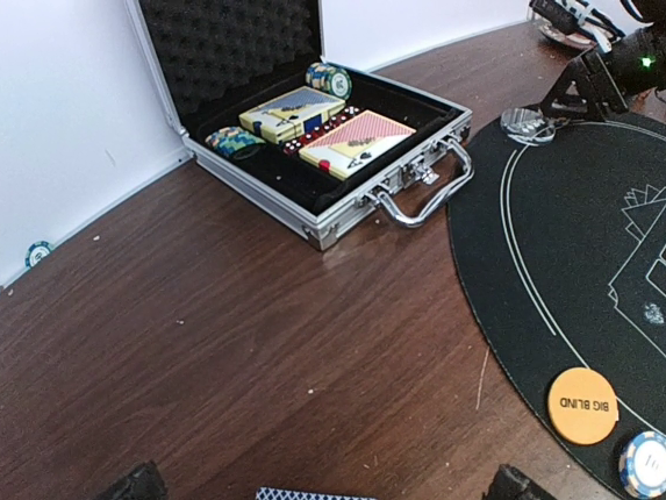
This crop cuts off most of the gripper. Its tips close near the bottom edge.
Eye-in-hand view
Determine whether the blue-backed card deck at (299, 111) is positioned to the right of the gripper in the frame. Return a boolean. false
How much farther forward along the gripper's pointing direction is the blue-backed card deck at (299, 111) than the fingertips? 13.5 inches
Up or down, in the image from the gripper's camera, to point the fingers at the case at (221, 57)? up
